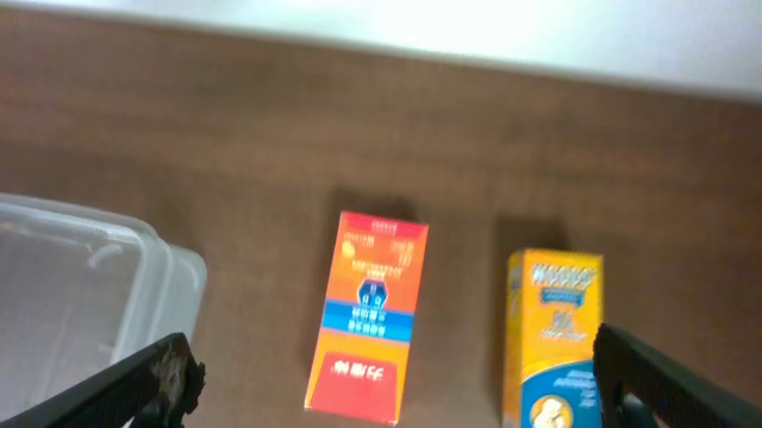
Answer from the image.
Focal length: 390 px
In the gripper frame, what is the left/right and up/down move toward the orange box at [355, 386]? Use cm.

Left by 1.7 centimeters, then down by 15.6 centimeters

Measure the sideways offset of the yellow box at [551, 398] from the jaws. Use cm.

Right by 11.9 centimeters

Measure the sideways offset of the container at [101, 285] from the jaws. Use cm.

Left by 24.3 centimeters

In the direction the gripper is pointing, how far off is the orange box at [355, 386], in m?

0.126 meters

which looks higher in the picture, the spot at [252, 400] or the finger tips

The finger tips

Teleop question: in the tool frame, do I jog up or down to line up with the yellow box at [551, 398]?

Down

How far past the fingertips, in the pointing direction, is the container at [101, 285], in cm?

20.4 centimeters

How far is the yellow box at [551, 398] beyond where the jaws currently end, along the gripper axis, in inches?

4.6 inches

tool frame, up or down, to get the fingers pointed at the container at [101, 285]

Down

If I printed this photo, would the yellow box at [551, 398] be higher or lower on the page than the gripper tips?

Lower

